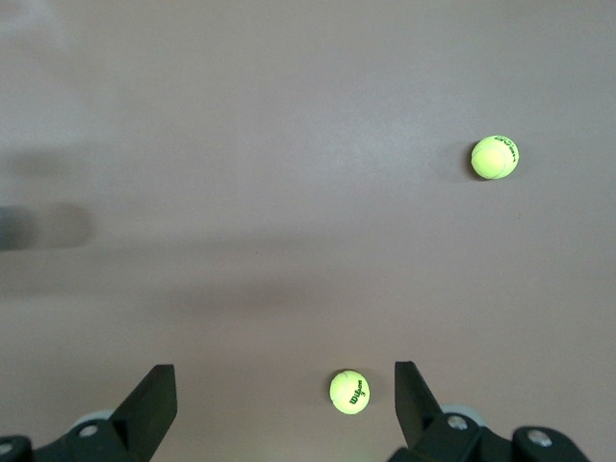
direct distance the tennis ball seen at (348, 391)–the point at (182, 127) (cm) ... 51.5
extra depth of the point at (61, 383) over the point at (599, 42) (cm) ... 11.5
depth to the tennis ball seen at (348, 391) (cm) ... 61.0
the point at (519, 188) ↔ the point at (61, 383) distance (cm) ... 88.9
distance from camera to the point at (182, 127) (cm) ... 61.6
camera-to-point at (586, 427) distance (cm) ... 66.5
